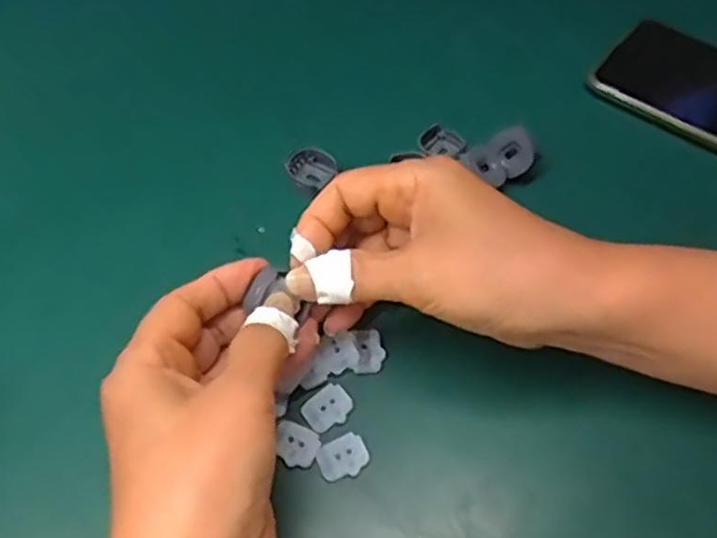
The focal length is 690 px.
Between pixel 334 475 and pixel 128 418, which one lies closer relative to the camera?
pixel 128 418

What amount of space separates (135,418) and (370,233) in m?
0.134

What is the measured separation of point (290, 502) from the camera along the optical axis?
29.6cm

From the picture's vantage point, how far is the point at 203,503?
0.217 metres

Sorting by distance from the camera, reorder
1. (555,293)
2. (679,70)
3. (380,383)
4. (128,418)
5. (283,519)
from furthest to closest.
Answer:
(679,70) > (380,383) > (283,519) > (555,293) > (128,418)

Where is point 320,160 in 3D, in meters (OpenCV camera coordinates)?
(-0.022, -0.062, 0.397)

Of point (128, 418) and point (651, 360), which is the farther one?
point (651, 360)

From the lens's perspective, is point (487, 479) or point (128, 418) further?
point (487, 479)

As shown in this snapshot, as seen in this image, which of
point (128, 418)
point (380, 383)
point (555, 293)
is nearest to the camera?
point (128, 418)

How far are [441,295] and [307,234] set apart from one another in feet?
0.219

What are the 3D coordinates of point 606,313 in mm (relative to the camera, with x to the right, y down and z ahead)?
(94, 17, 264)

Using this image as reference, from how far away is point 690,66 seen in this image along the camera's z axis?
1.420ft

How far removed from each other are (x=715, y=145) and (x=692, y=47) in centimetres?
8.0

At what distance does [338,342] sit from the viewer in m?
0.331

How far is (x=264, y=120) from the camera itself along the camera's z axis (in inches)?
30.04

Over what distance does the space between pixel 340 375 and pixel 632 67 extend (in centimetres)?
27.5

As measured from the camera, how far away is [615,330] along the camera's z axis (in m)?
0.269

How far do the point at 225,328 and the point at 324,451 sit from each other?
0.227ft

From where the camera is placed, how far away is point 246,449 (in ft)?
0.756

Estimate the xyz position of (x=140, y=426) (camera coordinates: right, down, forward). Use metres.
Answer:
(-0.074, 0.053, 0.236)

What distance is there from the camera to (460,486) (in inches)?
11.71

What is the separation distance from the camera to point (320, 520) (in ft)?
0.955

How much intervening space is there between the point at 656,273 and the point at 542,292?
0.046 metres
